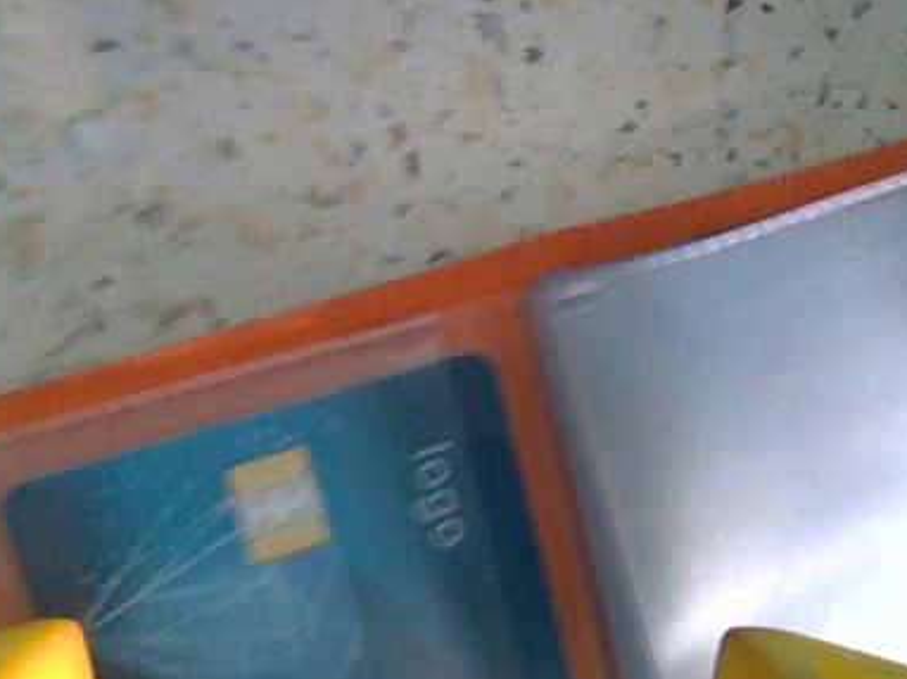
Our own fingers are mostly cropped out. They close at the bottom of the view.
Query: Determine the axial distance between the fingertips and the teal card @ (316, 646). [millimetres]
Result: 12 millimetres
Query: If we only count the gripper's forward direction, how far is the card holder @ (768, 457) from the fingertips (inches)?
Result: 1.1 inches
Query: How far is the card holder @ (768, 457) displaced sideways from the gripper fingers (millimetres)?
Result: right 45 millimetres
